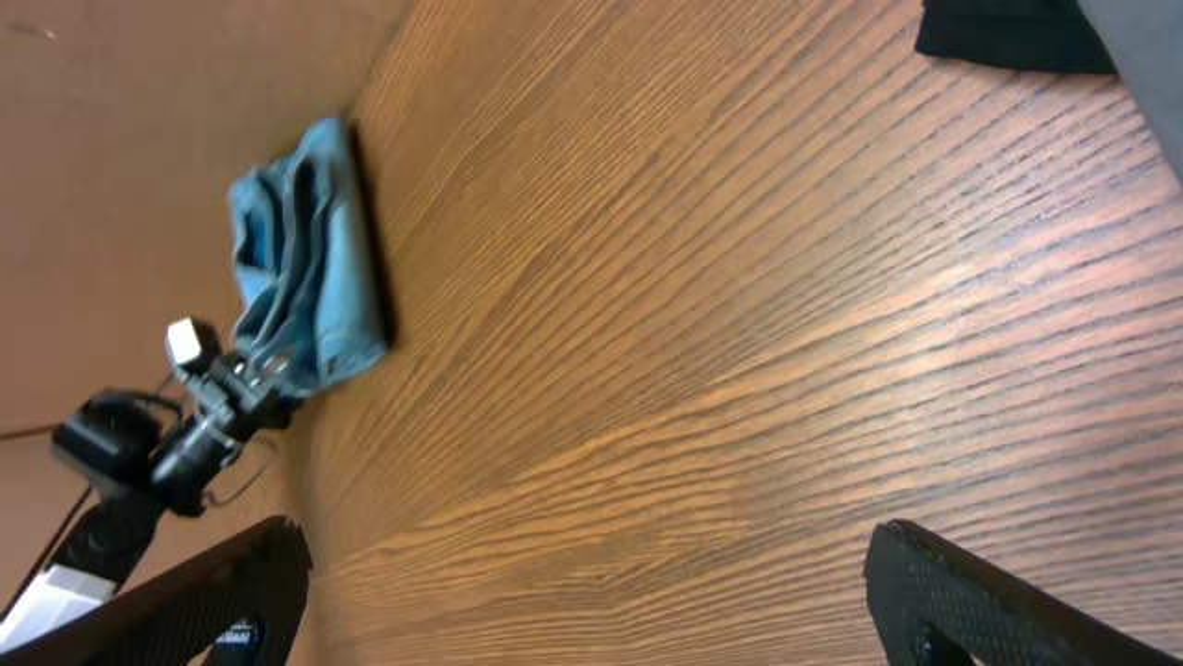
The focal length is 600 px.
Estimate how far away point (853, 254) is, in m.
0.242
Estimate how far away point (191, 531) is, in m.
1.024
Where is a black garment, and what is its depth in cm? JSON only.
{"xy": [1004, 34], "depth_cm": 18.8}
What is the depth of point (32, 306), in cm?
64.1
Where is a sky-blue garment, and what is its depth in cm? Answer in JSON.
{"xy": [309, 326], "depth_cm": 52.2}
